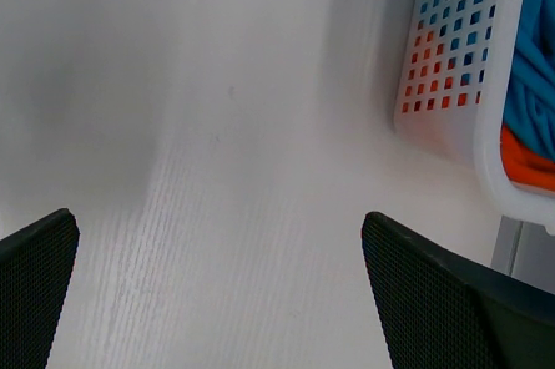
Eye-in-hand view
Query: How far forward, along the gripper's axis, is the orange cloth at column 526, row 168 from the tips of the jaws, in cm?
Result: 9.1 cm
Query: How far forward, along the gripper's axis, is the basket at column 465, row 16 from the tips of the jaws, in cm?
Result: 13.6 cm
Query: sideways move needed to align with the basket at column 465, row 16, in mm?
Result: right by 126 mm
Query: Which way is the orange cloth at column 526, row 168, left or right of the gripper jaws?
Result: right
